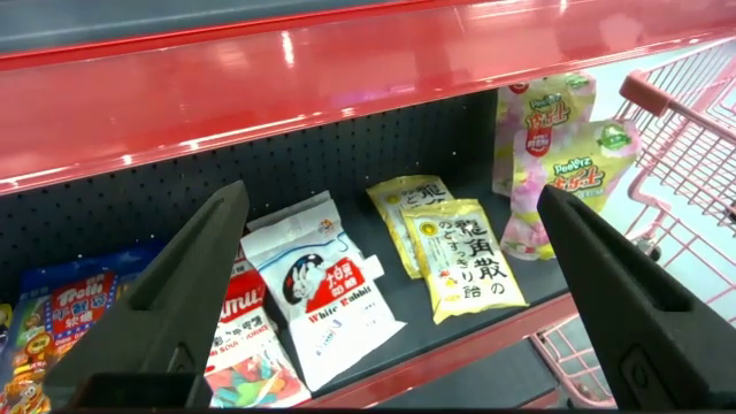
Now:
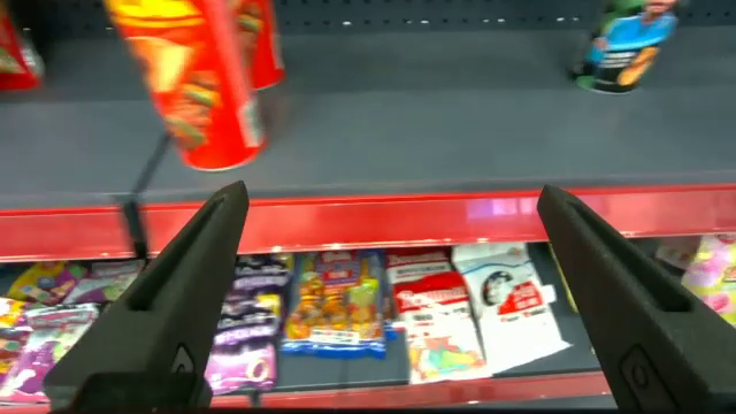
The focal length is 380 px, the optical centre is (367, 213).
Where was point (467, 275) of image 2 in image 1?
[264, 271]
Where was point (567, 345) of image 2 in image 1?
[403, 324]
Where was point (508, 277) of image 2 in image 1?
[318, 260]
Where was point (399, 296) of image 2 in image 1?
hidden
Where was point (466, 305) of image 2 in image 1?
[261, 312]
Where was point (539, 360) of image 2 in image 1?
[371, 354]
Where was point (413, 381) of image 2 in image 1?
out of view
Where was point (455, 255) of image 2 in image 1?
[248, 250]
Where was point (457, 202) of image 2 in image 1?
out of view
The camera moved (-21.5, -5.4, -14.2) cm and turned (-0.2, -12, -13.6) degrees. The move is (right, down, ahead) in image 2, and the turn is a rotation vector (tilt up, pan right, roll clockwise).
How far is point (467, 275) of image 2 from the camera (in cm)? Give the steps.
In image 1: (264, 271)
Lens distortion: small
Corrected for the turn = (264, 271) rotated by (0.2, 12, 13.6) degrees = (335, 252)
Disparity in x = 335 - 467 = -132 px
Pixels from centre = 335 - 367 = -32 px
Depth = (focal length * move right - pixels from centre * move ahead) / disparity = (380 * (-21.5) - (-32) * (-14.2)) / (-132) = (-8170 - 454.4) / (-132) = -8624.4 / (-132) = 65.3 cm
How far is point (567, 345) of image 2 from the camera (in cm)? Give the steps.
In image 1: (403, 324)
Lens distortion: small
Corrected for the turn = (403, 324) rotated by (0.2, 12, 13.6) degrees = (457, 342)
Disparity in x = 457 - 567 = -110 px
Pixels from centre = 457 - 367 = 90 px
Depth = (focal length * move right - pixels from centre * move ahead) / disparity = (380 * (-21.5) - 90 * (-14.2)) / (-110) = (-8170 - (-1278)) / (-110) = -6892 / (-110) = 62.7 cm
